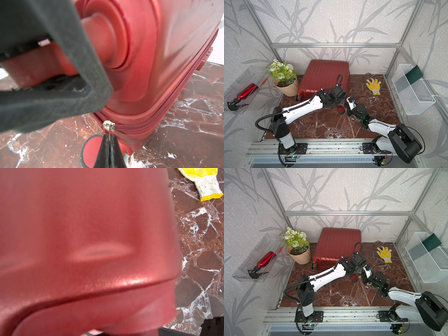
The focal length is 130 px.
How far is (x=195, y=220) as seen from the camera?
0.357 metres

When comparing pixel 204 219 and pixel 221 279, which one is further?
pixel 204 219

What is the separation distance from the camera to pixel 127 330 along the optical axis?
0.192 ft

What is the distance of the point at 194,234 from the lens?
0.347m

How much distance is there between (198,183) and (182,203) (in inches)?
2.67

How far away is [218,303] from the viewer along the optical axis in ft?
1.050

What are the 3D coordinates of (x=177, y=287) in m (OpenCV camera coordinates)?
(0.154, 0.078, 0.309)

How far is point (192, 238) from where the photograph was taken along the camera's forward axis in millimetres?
344

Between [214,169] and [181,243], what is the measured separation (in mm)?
239

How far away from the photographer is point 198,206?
14.48 inches

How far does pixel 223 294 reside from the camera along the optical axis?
327mm

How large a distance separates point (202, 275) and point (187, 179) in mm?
247

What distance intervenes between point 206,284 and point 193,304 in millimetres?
61

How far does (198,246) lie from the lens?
1.123ft

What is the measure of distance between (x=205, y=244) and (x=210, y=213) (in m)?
0.088

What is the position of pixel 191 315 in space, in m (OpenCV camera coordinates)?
(0.182, 0.139, 0.300)

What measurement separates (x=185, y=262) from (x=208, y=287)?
0.262ft

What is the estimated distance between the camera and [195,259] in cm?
33.3

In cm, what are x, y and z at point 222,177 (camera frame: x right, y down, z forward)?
(32.5, -20.4, 40.5)
